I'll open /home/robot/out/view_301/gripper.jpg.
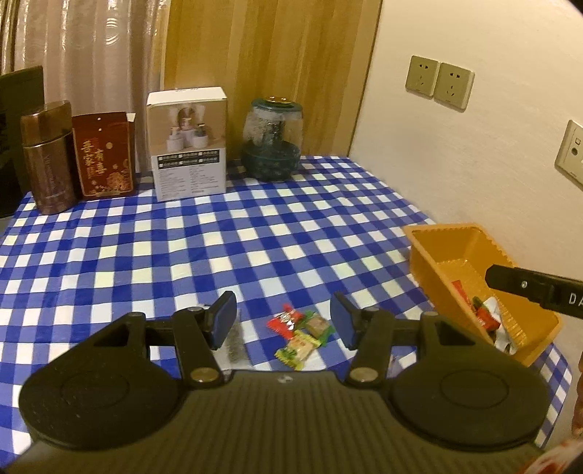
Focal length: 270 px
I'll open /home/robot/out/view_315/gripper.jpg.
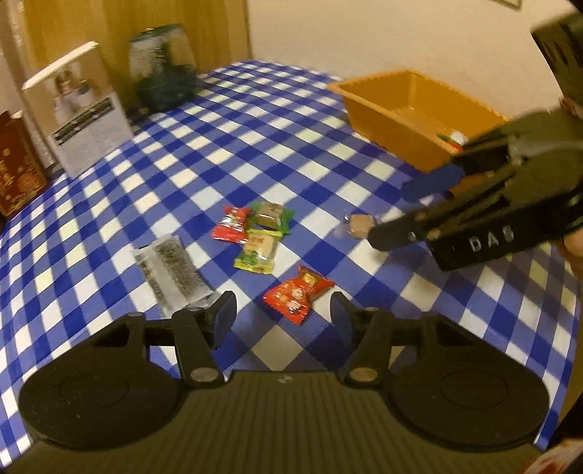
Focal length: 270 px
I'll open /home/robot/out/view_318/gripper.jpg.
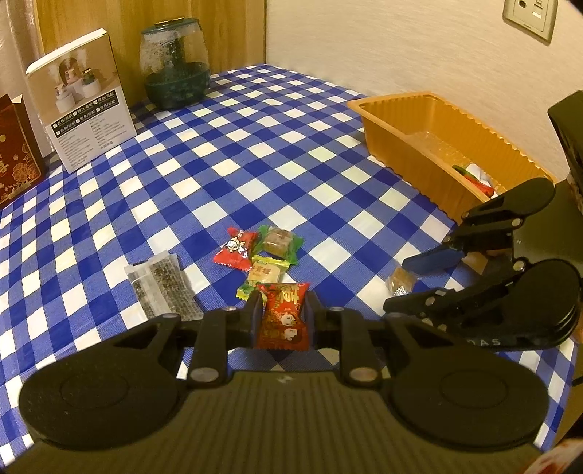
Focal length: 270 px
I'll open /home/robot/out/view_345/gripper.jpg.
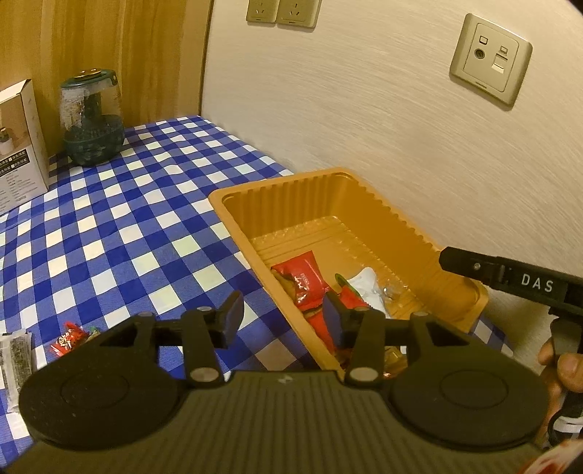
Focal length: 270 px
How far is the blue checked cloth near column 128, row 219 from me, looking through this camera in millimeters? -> 324
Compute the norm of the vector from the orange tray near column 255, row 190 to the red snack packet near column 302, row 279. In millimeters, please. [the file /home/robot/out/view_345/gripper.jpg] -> 115
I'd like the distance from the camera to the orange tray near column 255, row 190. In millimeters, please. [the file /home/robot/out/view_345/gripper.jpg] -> 309
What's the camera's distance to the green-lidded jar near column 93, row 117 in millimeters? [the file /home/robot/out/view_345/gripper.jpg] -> 342
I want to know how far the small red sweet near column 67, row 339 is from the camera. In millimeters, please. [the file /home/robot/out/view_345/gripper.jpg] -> 177
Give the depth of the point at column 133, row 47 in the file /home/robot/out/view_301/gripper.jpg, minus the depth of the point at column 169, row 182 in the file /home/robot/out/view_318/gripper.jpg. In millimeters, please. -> 619
